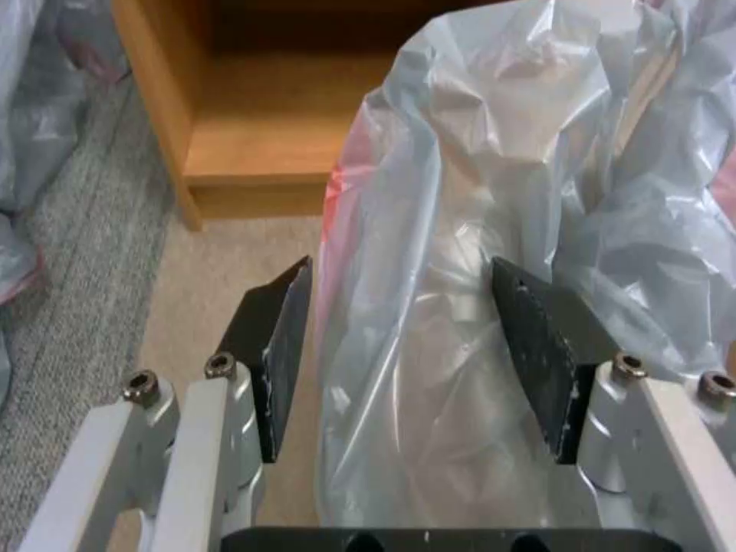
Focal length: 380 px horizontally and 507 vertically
In this picture, how far from the camera is the point at (146, 24)?
Relative to the camera, the point at (146, 24) sits at a depth of 33.9 cm.
The point at (285, 60) is how far from the camera?
The point at (285, 60) is at a depth of 53.6 cm.
Estimate how far from the lens the point at (247, 243) is.
The distance from the camera to the point at (247, 243) is 47.2 cm.
Compare the depth of the point at (312, 59) and the point at (204, 344); which is closer to the camera?
Between the point at (312, 59) and the point at (204, 344), the one more in the foreground is the point at (204, 344).
Can you tell if the point at (101, 70) is closer to the camera than the point at (169, 239)?
No.
